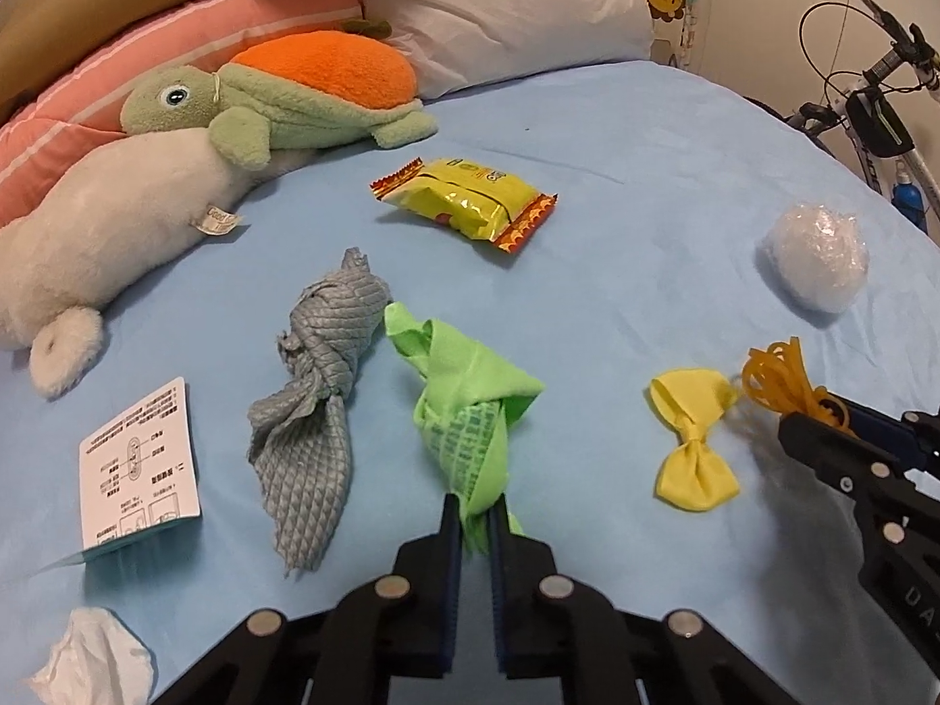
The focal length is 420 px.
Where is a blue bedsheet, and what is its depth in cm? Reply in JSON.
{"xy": [608, 290], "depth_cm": 19.1}
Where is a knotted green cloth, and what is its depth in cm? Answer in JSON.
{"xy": [465, 398], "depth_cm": 11.6}
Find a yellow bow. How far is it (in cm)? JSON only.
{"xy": [691, 431], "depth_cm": 14.9}
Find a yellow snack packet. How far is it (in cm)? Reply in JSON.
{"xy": [465, 202], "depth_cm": 19.3}
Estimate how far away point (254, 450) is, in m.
0.126
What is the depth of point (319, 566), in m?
0.129
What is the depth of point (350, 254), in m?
0.184
